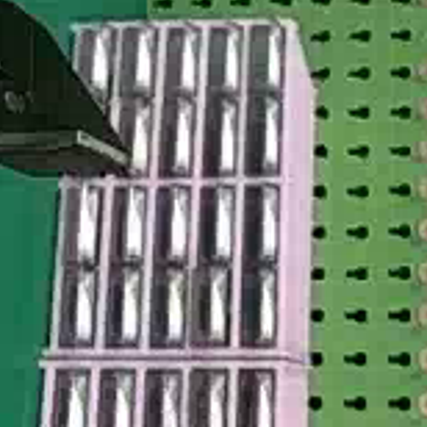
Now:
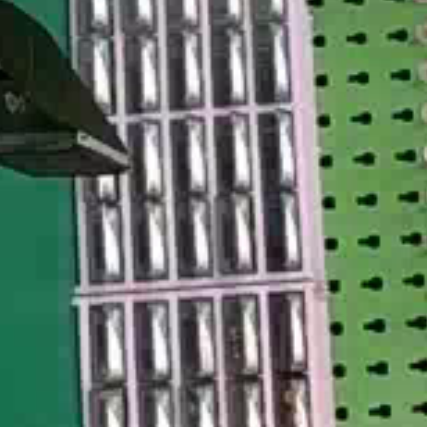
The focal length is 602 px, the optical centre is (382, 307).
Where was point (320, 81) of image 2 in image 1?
[319, 152]
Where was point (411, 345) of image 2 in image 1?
[392, 426]
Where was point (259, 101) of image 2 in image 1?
[247, 173]
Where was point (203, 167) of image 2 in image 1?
[185, 237]
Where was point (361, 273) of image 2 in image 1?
[346, 347]
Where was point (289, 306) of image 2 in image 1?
[259, 384]
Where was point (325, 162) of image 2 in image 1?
[318, 233]
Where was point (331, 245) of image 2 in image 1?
[317, 317]
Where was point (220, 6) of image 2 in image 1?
[218, 77]
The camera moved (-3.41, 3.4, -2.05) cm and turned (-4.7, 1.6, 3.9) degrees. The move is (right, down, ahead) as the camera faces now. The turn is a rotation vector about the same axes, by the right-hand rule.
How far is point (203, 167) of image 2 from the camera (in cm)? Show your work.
In image 1: (185, 237)
Lens distortion: small
Without the rotation = (185, 237) rotated by (4.7, -1.6, -3.9) degrees = (158, 200)
Parallax in x = 158 - 203 = -45 px
Pixels from centre = 158 - 382 = -224 px
Depth = (focal length · move right - pixels from centre · move ahead) / parallax = (602 · (-3.41) - (-224) · (-2.05)) / (-45) = (-2052.82 - 459.2) / (-45) = -2512.02 / (-45) = 55.8 cm
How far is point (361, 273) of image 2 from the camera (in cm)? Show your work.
In image 1: (346, 347)
Lens distortion: small
Without the rotation = (346, 347) rotated by (4.7, -1.6, -3.9) degrees = (330, 301)
Parallax in x = 330 - 361 = -31 px
Pixels from centre = 330 - 382 = -52 px
Depth = (focal length · move right - pixels from centre · move ahead) / parallax = (602 · (-3.41) - (-52) · (-2.05)) / (-31) = (-2052.82 - 106.6) / (-31) = -2159.42 / (-31) = 69.7 cm
